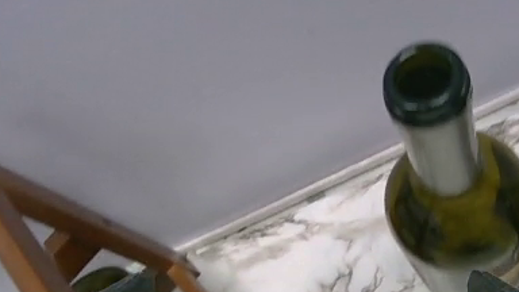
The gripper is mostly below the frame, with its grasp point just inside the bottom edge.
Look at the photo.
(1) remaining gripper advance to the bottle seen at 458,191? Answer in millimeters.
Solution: 71mm
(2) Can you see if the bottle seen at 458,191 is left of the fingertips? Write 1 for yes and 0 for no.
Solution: 0
